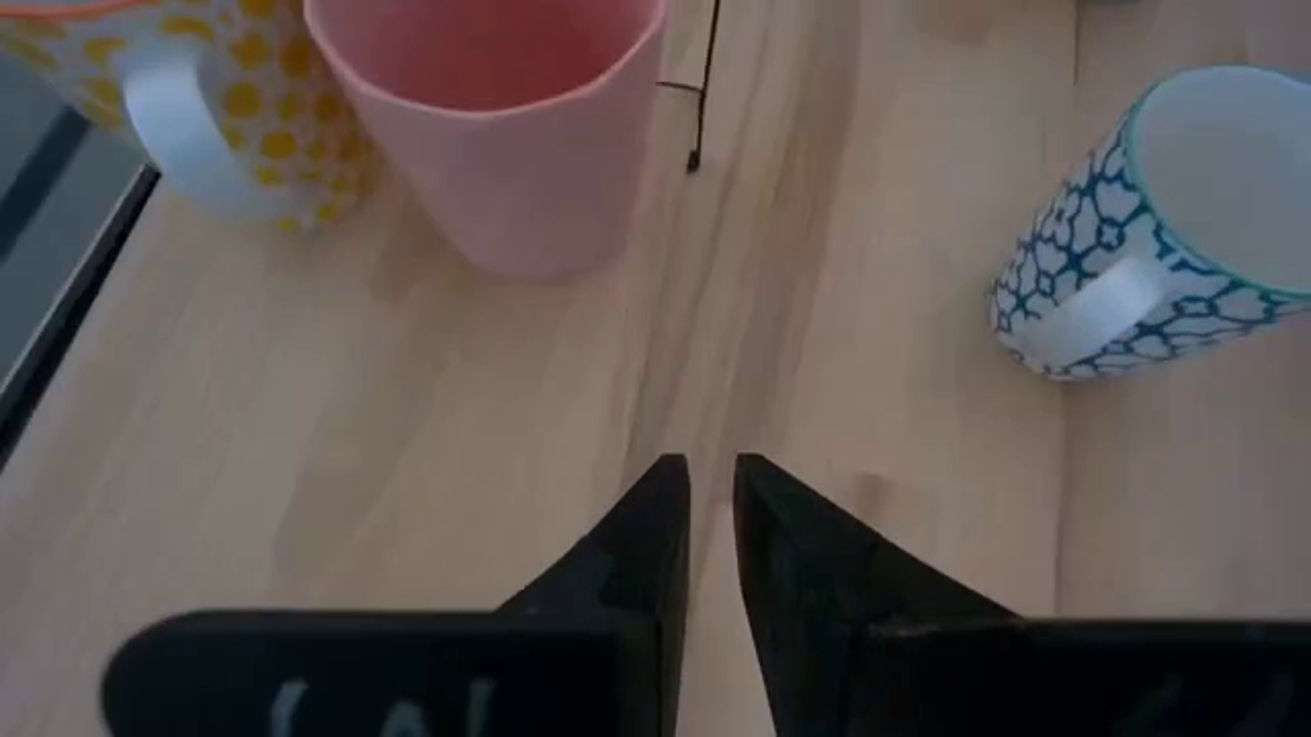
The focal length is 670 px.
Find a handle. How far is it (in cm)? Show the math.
Pixel: (1117, 299)
Opposite edges: (1080, 290), (1113, 337)
Span in pixels = √((1113 - 1080)² + (337 - 290)²) = 57 px
Real span ≈ 1.8 cm
Depth = focal length × real span / span in pixels = 670 × 1.8 / 57 = 21.2 cm
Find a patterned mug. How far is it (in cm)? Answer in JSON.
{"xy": [1158, 267], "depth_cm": 19.6}
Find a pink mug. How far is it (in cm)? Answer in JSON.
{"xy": [498, 84], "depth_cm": 22.8}
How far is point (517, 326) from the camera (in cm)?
23.8
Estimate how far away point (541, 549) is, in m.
0.21
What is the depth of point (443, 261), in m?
0.25
